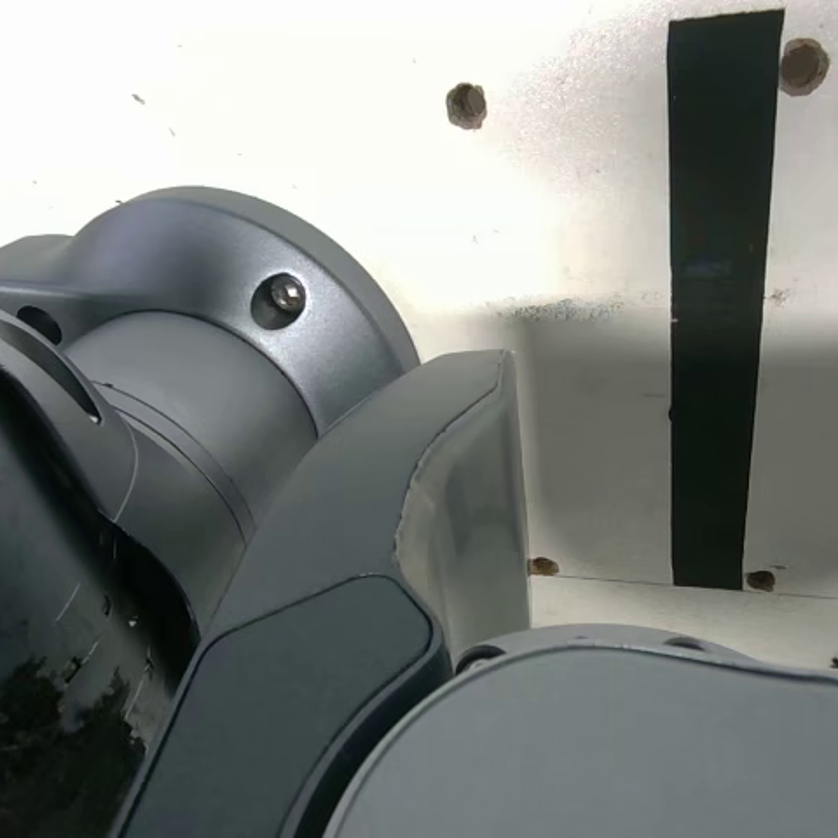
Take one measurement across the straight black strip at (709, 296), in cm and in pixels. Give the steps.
Real size: about 1.9 cm
Edge pixels: (673, 294), (762, 300)
Size in pixels = sqrt((762 - 673)^2 + (300 - 294)^2) = 89 px
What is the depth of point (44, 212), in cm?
17.8
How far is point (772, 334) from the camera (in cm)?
15.4
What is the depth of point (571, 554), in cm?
20.9
